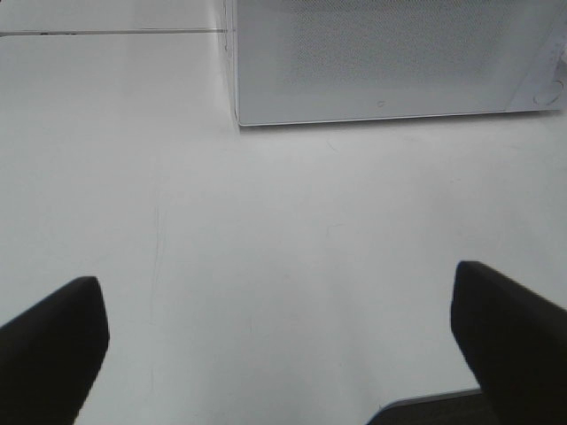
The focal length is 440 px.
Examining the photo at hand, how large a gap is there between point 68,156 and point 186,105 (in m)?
0.155

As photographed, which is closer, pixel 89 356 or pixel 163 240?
pixel 89 356

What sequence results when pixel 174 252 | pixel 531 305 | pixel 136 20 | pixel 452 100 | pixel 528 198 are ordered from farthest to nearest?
pixel 136 20, pixel 452 100, pixel 528 198, pixel 174 252, pixel 531 305

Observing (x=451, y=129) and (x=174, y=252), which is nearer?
(x=174, y=252)

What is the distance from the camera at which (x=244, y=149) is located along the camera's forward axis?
522 mm

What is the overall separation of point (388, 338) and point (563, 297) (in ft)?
0.590

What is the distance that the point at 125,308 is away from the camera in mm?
381

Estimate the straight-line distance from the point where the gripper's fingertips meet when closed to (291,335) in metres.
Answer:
0.268

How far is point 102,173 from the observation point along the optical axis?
48.3cm

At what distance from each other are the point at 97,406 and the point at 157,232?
0.530ft

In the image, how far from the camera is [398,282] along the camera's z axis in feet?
1.360

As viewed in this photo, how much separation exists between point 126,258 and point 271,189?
0.165 m

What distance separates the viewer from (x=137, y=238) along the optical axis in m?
0.429

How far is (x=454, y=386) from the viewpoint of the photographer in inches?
13.97

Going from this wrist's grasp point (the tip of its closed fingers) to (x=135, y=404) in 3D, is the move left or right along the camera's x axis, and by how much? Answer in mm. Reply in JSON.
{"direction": "left", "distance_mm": 109}

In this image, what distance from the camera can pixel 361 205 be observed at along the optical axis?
47.4 cm

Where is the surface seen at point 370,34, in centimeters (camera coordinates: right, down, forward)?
(9.3, -16.7, 46.2)

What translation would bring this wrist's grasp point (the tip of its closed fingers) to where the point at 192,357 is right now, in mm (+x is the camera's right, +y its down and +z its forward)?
(-72, 101, 235)

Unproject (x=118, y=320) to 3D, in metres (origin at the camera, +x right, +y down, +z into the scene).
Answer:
(-0.138, 0.108, 0.373)

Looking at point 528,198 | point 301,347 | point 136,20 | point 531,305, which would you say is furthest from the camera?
point 136,20

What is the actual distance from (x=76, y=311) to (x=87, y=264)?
1.087 feet

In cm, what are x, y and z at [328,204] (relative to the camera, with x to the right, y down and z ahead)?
(5.0, 1.3, 47.2)

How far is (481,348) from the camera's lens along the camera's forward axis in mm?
108

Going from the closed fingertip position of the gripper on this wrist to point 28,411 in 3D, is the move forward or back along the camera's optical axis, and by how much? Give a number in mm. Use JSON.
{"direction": "back", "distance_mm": 35}

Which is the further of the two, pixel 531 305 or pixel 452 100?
pixel 452 100

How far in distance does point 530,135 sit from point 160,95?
48.4cm

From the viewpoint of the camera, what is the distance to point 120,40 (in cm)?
66.2
